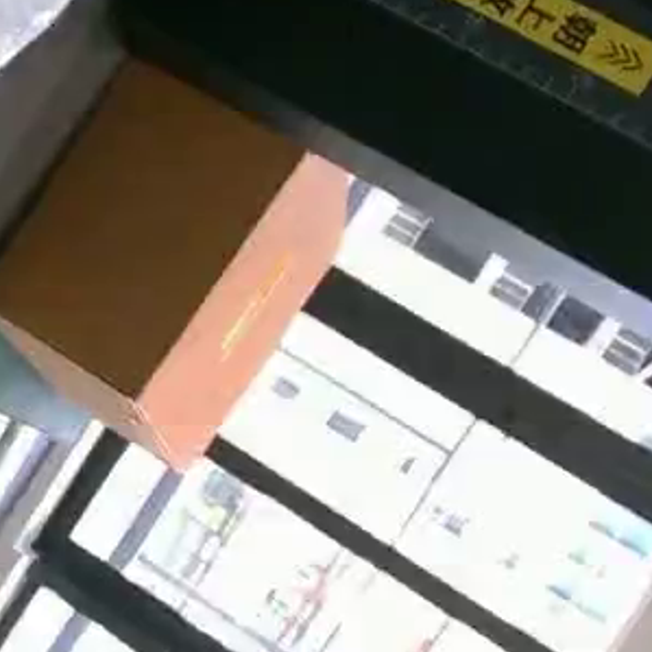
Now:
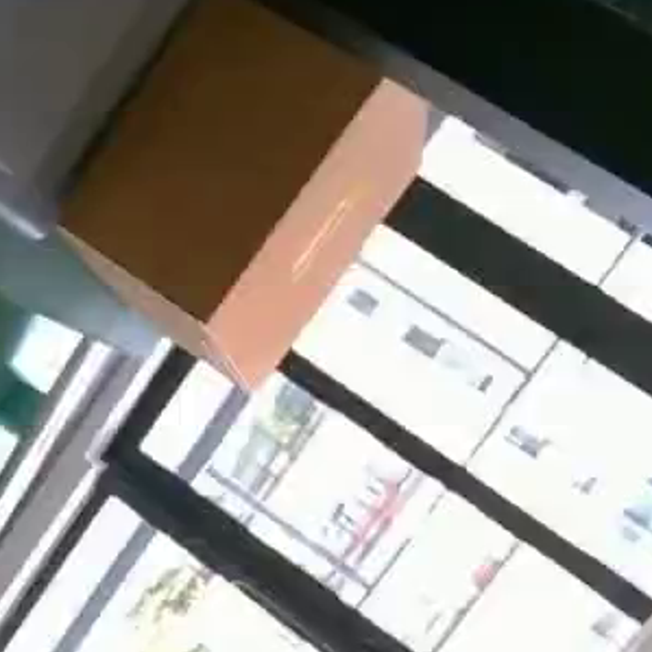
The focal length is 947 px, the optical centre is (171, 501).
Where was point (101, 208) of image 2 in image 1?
[23, 286]
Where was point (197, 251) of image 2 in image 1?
[123, 331]
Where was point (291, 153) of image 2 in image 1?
[216, 228]
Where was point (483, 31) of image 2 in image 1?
[403, 103]
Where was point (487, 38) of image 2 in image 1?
[408, 110]
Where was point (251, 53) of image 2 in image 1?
[174, 130]
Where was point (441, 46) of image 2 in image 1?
[363, 118]
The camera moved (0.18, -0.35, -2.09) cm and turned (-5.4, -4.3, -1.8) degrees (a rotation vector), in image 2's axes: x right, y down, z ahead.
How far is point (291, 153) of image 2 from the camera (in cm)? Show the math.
In image 1: (216, 228)
Lens distortion: small
With the camera's turn undone = (216, 228) rotated by (5.4, 4.3, 1.8) degrees = (301, 129)
Parallax in y = 129 - 153 = -24 px
Pixels from centre = 129 - 501 = -372 px
Depth = (focal length * move down - pixels from centre * move ahead) / parallax = (947 * (-0.35) - (-372) * (-2.09)) / (-24) = (-331.45 - 777.48) / (-24) = -1108.93 / (-24) = 46.2 cm
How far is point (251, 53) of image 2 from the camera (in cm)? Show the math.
In image 1: (174, 130)
Lens distortion: small
With the camera's turn undone = (174, 130) rotated by (5.4, 4.3, 1.8) degrees = (261, 23)
Parallax in y = 23 - 53 = -30 px
Pixels from centre = 23 - 501 = -478 px
Depth = (focal length * move down - pixels from centre * move ahead) / parallax = (947 * (-0.35) - (-478) * (-2.09)) / (-30) = (-331.45 - 999.02) / (-30) = -1330.47 / (-30) = 44.3 cm
